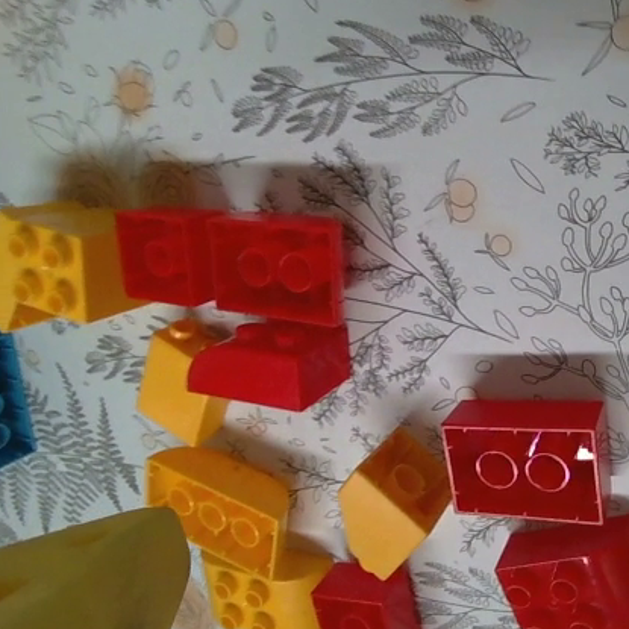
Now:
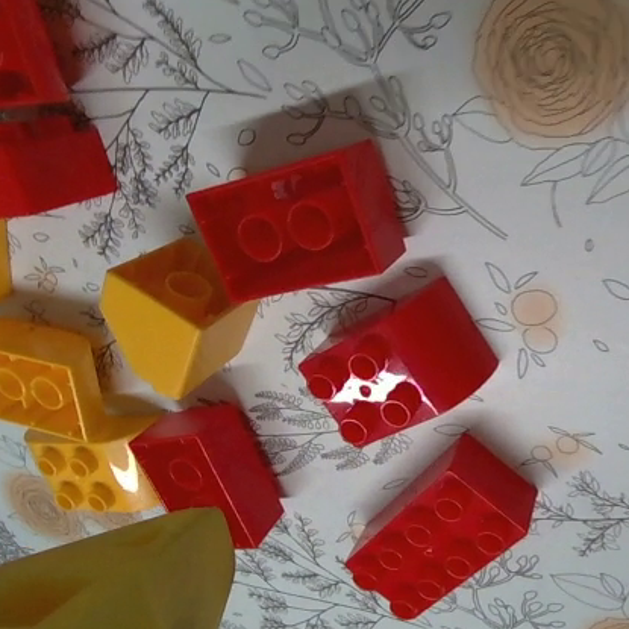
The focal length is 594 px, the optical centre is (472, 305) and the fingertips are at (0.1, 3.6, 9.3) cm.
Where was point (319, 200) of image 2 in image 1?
[561, 457]
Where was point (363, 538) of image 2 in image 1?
out of view
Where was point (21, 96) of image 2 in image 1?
[318, 316]
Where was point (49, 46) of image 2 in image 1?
[343, 276]
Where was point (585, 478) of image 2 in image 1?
out of view
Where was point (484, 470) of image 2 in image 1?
out of view
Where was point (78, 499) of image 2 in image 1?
[238, 621]
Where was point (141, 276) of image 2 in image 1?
[378, 472]
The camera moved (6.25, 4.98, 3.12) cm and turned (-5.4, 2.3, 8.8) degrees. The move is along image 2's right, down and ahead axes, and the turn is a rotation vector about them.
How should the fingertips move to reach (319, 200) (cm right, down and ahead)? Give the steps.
Same point in image 1: (561, 457)
Lens distortion: small
Without the rotation = (561, 457) rotated by (5.4, -2.3, -8.8) degrees = (553, 385)
Disparity in x = 553 - 319 = 234 px
Pixels from centre = 553 - 472 = 81 px
Depth = (focal length * move right - pixels from centre * move ahead) / disparity = (594 * 6.25 - 81 * 3.12) / 234 = (3712.5 - 252.72) / 234 = 3459.78 / 234 = 14.8 cm
Right of the camera = (x - centre x) * depth / focal length = (319 - 472) * 14.8 / 594 = -3.8 cm
Down from the camera = (y - centre y) * depth / focal length = (200 - 305) * 14.8 / 594 = -2.6 cm
From the fingertips = (right, down, depth) - fingertips = (-3.8, -2.6, 14.8) - (0.1, 3.6, 9.3) = (-3.9, -6.2, 5.5) cm
Between the fingers? no
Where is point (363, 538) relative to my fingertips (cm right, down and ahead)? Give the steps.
Same point in image 1: out of view, so can't triangulate
Depth by eye: about 20.5 cm
Right of the camera = (x - centre x) * depth / focal length = (363 - 472) * 20.5 / 594 = -3.8 cm
Down from the camera = (y - centre y) * depth / focal length = (538 - 305) * 20.5 / 594 = 8.0 cm
From the fingertips = (right, down, depth) - fingertips = (-3.8, 8.0, 20.5) - (0.1, 3.6, 9.3) = (-3.9, 4.4, 11.2) cm
Between the fingers? no
